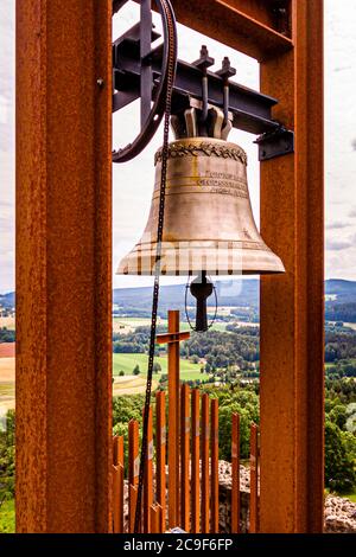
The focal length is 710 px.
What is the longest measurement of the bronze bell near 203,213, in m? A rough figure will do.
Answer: 0.7 m
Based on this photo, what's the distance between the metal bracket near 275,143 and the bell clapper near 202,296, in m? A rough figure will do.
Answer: 0.7 m
